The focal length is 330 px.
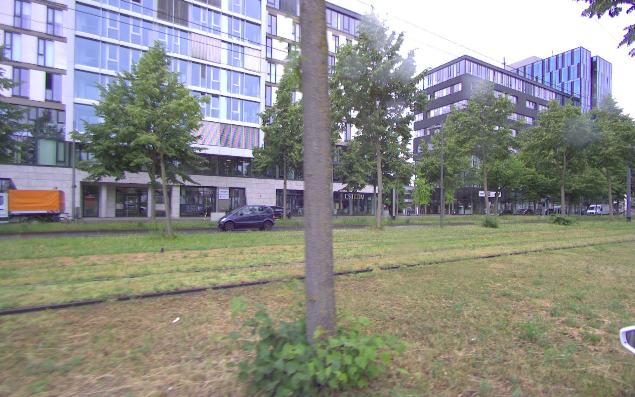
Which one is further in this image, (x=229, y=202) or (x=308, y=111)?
(x=229, y=202)

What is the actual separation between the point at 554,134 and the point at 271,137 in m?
24.3

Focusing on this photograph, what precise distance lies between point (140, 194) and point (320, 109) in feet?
149

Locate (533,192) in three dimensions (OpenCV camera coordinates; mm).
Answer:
(29701, -1102, 45237)

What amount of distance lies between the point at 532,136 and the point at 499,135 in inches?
292

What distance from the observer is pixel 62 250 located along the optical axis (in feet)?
28.0

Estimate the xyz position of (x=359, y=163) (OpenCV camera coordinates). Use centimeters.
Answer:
(380, -342, 3097)

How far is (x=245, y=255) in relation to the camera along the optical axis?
8.07 meters

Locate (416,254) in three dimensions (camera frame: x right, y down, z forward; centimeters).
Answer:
(255, 136, 856)

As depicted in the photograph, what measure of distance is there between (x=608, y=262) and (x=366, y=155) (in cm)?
2418

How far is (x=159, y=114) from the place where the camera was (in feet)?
42.2

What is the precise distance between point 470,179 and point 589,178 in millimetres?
28096

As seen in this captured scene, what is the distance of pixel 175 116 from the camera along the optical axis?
1192cm

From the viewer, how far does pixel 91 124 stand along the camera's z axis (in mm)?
20829

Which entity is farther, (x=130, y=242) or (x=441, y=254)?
(x=130, y=242)

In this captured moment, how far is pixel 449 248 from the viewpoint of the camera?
10055 mm

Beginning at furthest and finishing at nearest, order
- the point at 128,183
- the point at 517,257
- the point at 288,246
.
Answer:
the point at 128,183 → the point at 288,246 → the point at 517,257

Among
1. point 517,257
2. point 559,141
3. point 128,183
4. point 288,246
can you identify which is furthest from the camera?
point 128,183

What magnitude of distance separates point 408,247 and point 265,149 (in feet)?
66.6

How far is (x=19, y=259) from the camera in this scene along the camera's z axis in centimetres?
730

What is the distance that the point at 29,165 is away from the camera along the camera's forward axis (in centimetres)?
2905

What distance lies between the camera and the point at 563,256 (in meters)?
9.03

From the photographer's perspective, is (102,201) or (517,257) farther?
(102,201)
